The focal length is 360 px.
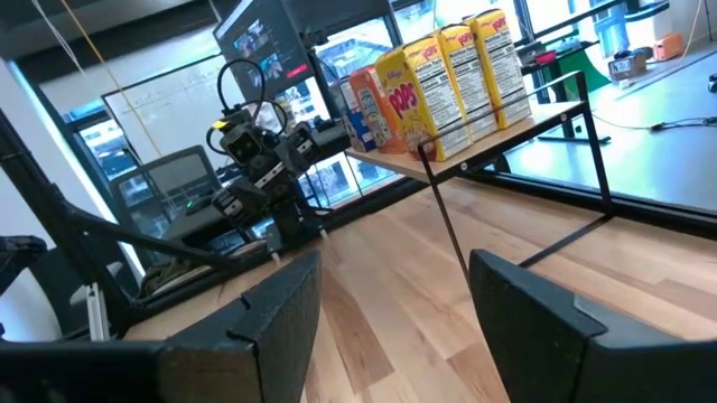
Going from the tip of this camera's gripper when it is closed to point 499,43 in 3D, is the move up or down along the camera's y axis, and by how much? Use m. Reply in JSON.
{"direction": "up", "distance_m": 0.189}

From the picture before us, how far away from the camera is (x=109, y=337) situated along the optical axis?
2.088 feet

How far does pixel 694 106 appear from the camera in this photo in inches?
100.54

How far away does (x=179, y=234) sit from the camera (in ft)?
3.489

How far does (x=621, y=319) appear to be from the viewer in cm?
6.4

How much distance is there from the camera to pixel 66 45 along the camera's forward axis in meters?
2.842

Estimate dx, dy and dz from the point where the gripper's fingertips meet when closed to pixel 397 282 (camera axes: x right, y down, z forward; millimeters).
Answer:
(31, 89, 379)

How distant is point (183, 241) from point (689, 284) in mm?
1102

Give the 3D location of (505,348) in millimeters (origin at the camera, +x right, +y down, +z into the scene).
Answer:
(32, 34, 84)

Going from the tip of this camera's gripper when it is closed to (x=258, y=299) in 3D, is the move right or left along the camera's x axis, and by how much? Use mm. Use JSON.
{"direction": "left", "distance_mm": 32}

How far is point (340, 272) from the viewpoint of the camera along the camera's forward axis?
22.90 inches

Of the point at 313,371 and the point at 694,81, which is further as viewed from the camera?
the point at 694,81

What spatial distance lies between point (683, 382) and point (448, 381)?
0.301m

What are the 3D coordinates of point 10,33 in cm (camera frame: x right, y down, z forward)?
(-271.8, -129.3, 276.8)

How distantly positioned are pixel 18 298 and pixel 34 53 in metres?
1.949

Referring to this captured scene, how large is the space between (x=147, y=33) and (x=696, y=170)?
3982 millimetres

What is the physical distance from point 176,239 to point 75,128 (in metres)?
2.879

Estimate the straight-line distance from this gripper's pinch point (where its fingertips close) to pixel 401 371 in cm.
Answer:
27.2

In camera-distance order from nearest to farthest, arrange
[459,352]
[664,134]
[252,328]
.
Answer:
1. [252,328]
2. [459,352]
3. [664,134]

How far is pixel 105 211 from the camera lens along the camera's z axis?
3.203 meters

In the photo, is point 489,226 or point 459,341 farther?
point 489,226

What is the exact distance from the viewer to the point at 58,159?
301.4 cm

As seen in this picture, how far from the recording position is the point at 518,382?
0.258 feet

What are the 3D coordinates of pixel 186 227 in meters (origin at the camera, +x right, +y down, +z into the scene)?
(-0.553, 0.079, 1.116)

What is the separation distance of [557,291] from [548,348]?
1.4 centimetres

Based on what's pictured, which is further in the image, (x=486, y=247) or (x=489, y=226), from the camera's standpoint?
(x=489, y=226)

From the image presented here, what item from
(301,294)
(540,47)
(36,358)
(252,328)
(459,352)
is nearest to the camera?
(36,358)
